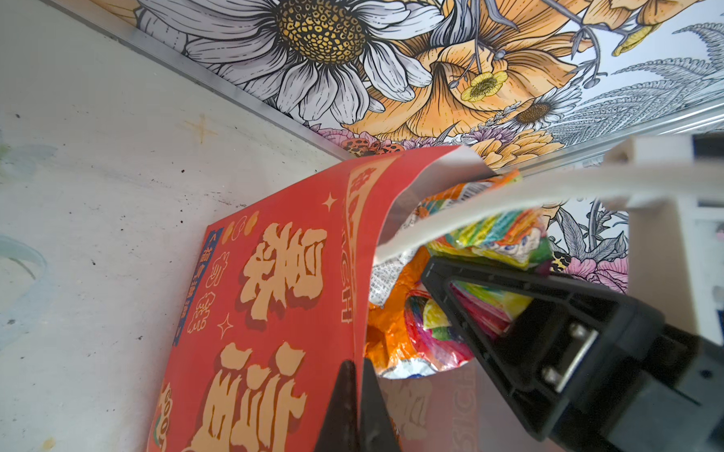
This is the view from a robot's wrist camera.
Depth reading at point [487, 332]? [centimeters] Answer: ~13.9 centimeters.
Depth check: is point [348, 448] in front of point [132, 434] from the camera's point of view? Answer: Yes.
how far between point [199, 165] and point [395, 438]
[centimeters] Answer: ~31.3 centimeters.
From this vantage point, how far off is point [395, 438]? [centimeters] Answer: ~6.5 centimeters.
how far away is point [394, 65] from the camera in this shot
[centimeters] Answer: ~36.5 centimeters.
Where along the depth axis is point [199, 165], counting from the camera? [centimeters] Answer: ~29.4 centimeters.
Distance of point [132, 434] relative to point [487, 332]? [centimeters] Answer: ~26.8 centimeters.
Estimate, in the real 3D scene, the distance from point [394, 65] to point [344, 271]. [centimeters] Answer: ~34.0 centimeters.
